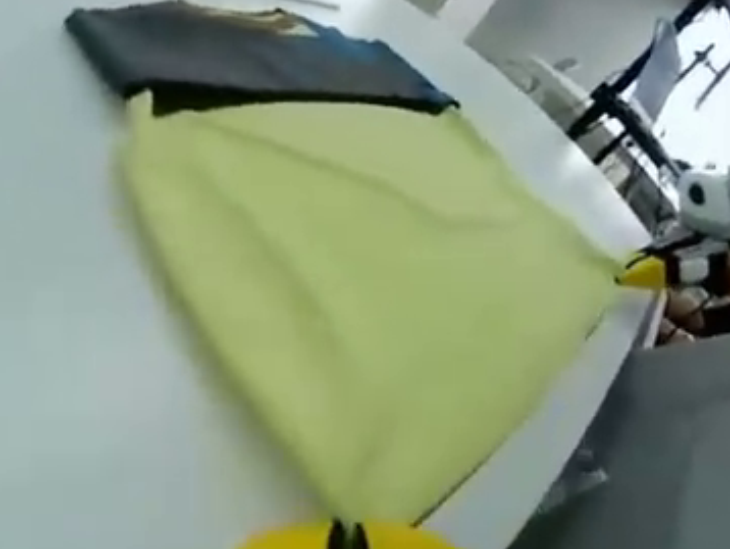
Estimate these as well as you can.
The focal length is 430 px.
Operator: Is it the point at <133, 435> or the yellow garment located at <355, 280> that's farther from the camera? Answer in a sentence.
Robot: Of the point at <133, 435> and the yellow garment located at <355, 280>, the one with the larger depth is the yellow garment located at <355, 280>.
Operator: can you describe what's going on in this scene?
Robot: a yellow-green piece of fabric is spread on a white table, with a gripper at the bottom edge and another yellow-tipped gripper on the right holding its corners. a dark folded piece of cloth lies at the far end of the fabric. some blurry equipment is visible in the background on the right.
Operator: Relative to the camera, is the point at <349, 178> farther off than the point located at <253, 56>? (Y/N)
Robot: N
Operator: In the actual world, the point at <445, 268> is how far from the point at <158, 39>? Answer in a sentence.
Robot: Taking depth into account, the point at <445, 268> and the point at <158, 39> are 25.6 centimetres apart.
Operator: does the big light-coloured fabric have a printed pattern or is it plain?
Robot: plain, with some soft creases
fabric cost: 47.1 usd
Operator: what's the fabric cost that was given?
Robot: 47.1 usd
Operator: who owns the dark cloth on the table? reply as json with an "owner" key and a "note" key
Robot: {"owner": null, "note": "can't tell who owns it from the photo"}
